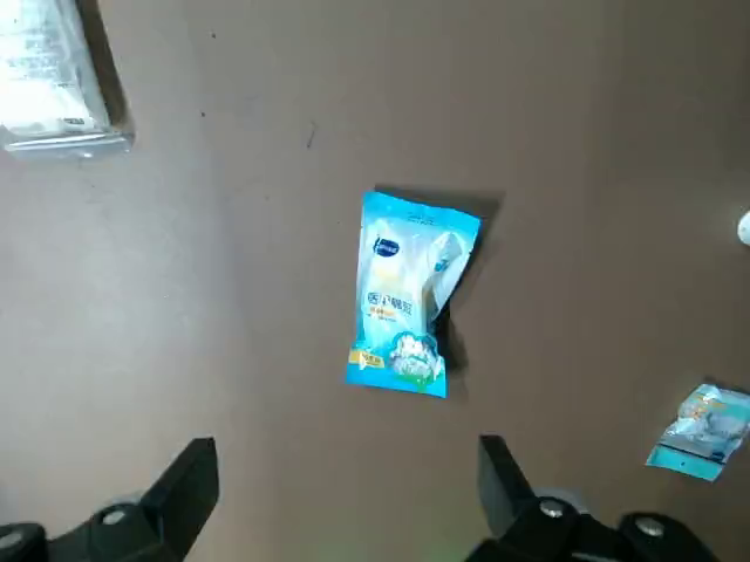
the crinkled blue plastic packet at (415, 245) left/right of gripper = right
